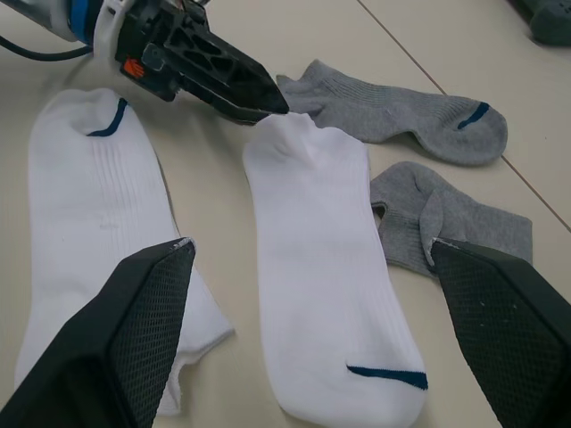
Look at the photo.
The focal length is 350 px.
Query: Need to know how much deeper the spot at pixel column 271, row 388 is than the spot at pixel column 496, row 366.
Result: 10.2cm
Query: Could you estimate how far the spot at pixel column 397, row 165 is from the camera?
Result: 26.9cm
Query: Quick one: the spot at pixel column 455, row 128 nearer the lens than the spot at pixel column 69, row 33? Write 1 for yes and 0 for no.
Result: 0
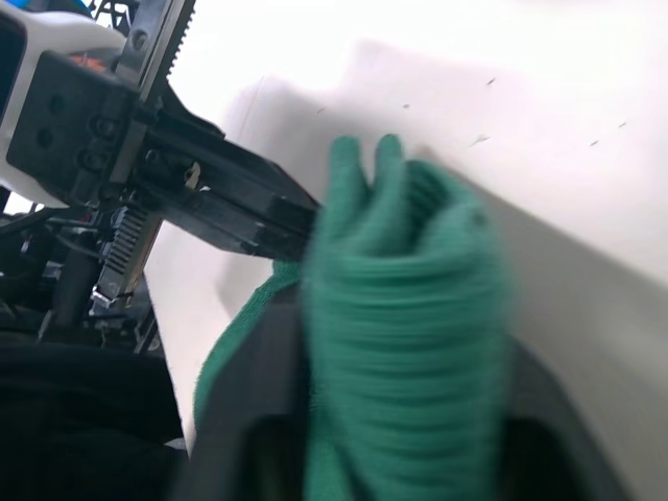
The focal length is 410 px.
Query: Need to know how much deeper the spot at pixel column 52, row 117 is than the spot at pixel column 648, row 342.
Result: 3.1cm
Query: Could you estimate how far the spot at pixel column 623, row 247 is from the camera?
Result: 8.7cm
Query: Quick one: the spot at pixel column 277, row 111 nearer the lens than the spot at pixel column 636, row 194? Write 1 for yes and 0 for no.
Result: 0
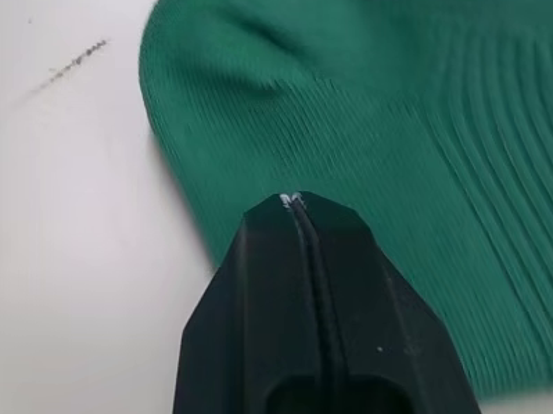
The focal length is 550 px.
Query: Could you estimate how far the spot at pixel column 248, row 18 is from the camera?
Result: 11.4cm
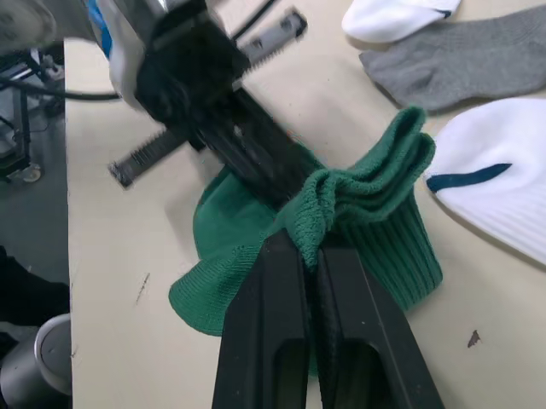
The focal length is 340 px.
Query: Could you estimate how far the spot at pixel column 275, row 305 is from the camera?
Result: 6.3cm
